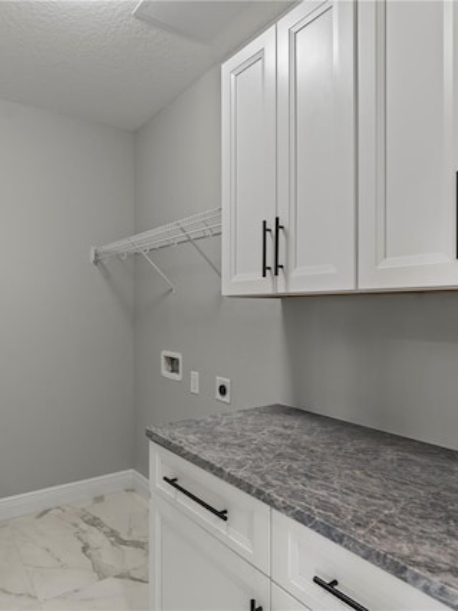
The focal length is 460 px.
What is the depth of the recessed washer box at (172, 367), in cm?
277.7
